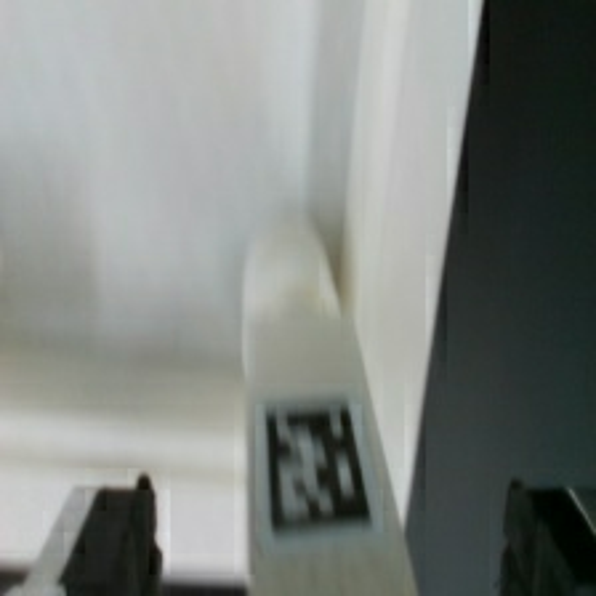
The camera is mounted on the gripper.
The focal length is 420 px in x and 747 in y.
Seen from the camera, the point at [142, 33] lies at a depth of 13 cm.
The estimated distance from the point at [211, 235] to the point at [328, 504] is 8 cm.
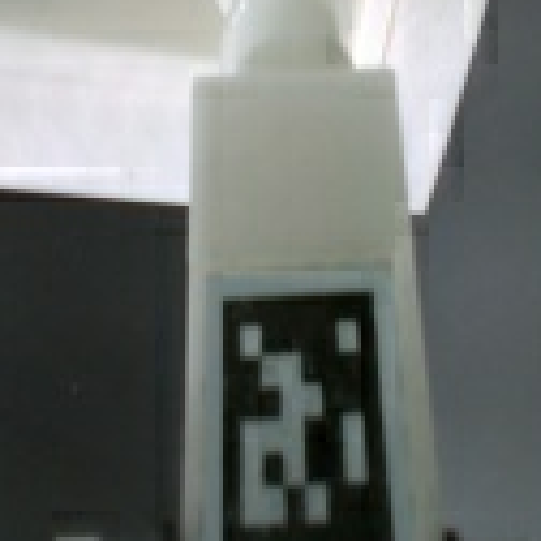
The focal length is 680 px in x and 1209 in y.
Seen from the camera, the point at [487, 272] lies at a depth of 23 cm.
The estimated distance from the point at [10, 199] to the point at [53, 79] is 6 cm.
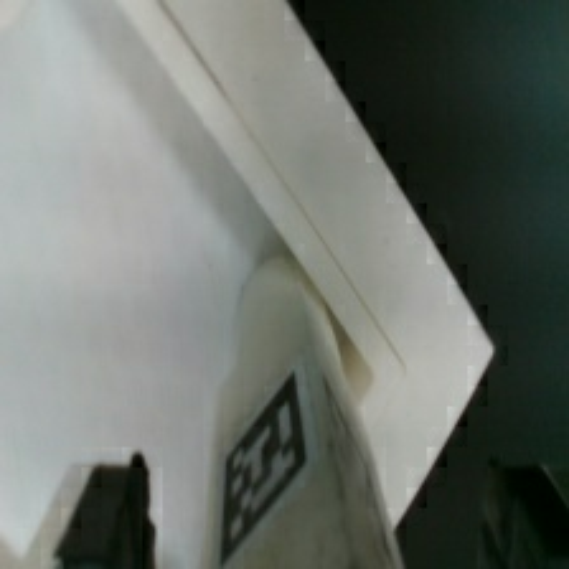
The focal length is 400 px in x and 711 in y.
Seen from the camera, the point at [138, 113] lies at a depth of 13 cm.
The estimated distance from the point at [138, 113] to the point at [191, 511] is 8 cm.
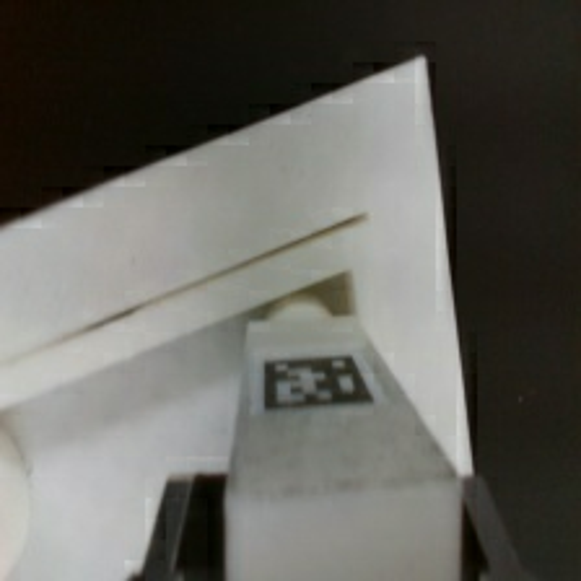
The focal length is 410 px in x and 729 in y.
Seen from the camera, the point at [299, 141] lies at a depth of 11 cm.
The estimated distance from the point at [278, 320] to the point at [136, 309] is 4 cm.
